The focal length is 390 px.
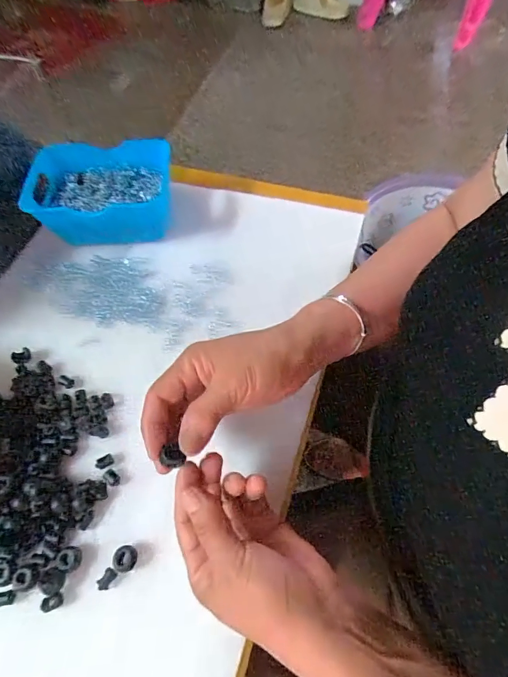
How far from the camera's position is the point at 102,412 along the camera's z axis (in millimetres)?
354

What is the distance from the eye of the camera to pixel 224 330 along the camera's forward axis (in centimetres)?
39.5

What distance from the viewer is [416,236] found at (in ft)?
1.107

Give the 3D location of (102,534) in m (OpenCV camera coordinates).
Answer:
(-0.121, 0.156, 0.307)

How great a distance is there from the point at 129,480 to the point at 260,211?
0.321 m

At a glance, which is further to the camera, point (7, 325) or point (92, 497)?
point (7, 325)

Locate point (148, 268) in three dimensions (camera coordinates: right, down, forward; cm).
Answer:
(-11.7, -7.8, 42.9)

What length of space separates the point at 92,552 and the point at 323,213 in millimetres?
398

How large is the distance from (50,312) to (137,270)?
0.101 meters

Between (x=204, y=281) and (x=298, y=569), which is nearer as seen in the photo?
(x=298, y=569)

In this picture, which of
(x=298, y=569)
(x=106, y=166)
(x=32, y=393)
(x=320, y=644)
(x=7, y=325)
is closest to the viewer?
(x=320, y=644)

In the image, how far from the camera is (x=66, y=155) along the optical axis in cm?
43.1

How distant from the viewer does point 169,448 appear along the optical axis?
0.259 meters

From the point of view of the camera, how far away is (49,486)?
0.318 m

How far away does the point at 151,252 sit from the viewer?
43.7 cm

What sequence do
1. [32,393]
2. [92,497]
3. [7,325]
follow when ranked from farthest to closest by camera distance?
[7,325]
[32,393]
[92,497]

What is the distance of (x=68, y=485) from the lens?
0.321 m

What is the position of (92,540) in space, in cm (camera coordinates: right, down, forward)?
(-12.8, 16.0, 30.6)

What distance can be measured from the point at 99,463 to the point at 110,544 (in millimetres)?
64

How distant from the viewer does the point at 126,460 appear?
0.335 meters

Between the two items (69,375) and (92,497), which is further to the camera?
(69,375)

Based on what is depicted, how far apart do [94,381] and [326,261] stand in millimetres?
277

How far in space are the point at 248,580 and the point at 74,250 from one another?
15.19 inches
